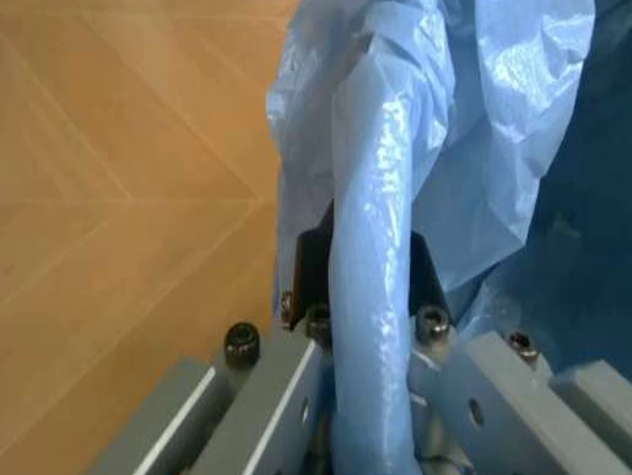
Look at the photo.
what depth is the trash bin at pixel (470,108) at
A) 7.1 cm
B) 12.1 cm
B)
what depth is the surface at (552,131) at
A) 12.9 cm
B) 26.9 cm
A)
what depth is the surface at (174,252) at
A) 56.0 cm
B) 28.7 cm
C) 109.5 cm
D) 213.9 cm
A)
